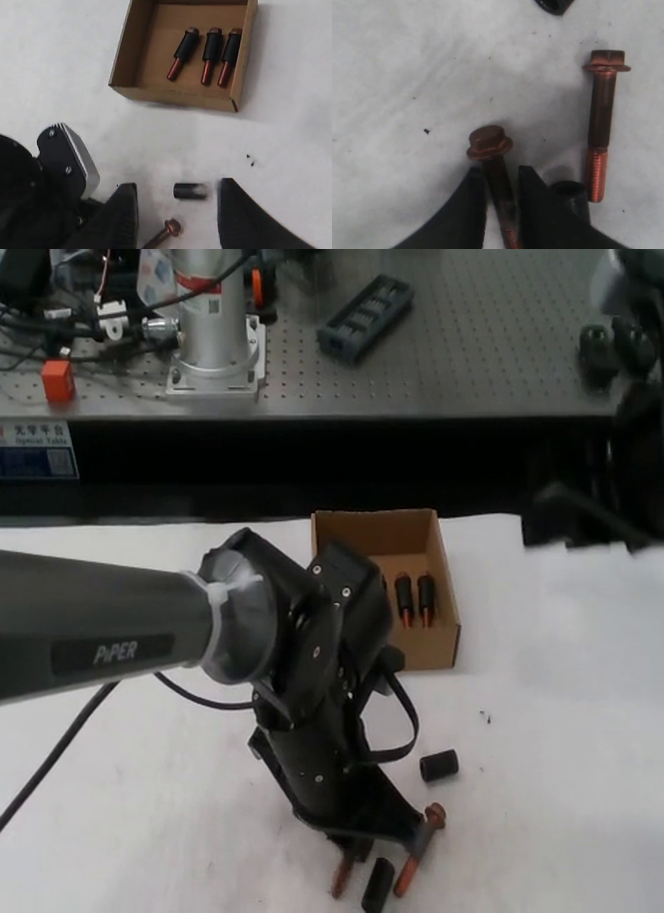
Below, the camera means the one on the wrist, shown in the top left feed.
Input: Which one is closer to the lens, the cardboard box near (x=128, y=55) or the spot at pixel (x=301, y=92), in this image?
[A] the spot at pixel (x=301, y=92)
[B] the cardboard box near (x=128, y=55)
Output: [A]
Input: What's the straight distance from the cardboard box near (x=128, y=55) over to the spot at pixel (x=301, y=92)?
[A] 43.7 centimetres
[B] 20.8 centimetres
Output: [B]
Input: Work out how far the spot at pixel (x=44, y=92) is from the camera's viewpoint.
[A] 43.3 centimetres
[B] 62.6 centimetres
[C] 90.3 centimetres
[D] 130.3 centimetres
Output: [A]
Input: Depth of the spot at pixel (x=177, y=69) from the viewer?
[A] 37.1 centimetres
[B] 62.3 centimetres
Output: [A]
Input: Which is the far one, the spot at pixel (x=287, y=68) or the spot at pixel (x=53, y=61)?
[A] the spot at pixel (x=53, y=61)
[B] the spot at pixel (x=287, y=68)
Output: [A]
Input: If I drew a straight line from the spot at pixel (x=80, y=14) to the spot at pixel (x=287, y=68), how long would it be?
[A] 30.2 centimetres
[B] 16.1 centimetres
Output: [A]
